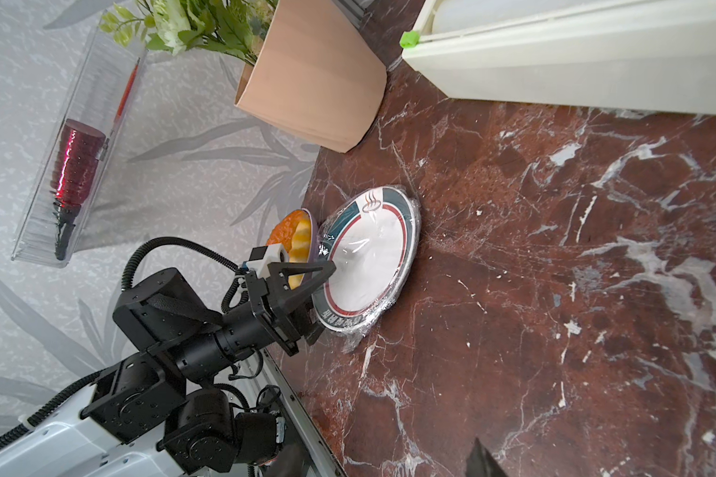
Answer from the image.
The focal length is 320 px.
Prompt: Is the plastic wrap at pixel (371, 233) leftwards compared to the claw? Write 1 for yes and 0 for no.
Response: 1

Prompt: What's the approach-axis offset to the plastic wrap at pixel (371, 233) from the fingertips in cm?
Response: 34.4 cm

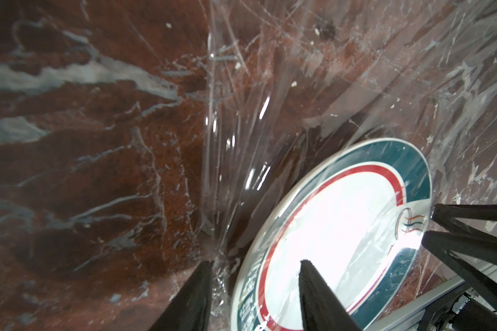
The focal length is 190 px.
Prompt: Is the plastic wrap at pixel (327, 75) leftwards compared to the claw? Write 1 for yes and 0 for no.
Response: 0

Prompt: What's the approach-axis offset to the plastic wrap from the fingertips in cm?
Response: 4.9 cm

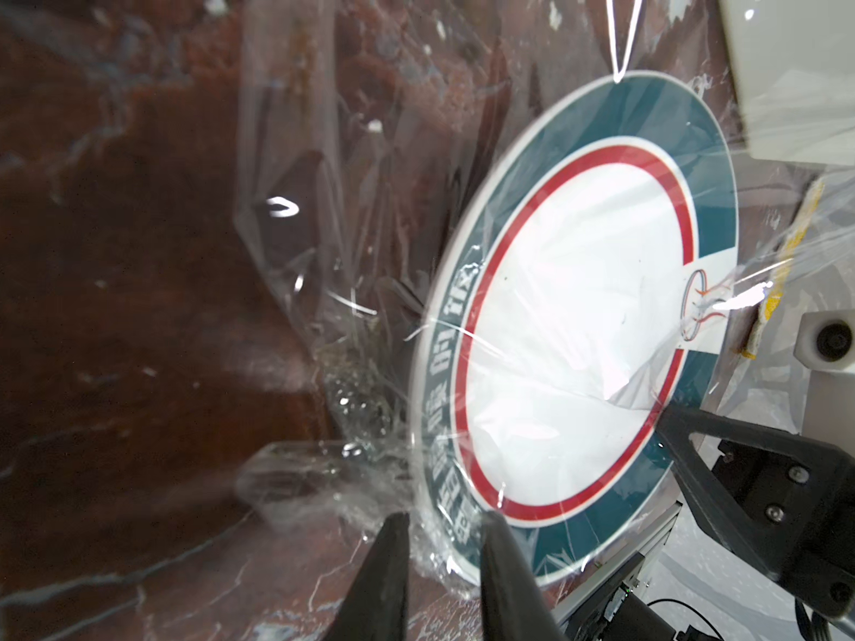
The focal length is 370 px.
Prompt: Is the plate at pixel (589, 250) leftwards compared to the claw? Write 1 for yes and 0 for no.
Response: 0

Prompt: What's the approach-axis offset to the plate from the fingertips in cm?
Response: 7.2 cm

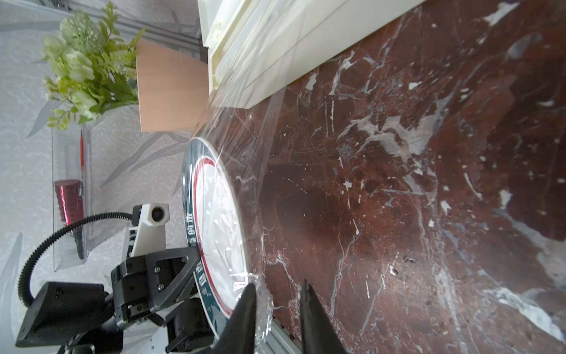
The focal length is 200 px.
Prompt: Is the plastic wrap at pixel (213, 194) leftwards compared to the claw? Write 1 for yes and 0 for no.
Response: 1

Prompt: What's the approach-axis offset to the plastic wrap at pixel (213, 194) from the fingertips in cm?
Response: 10.8 cm

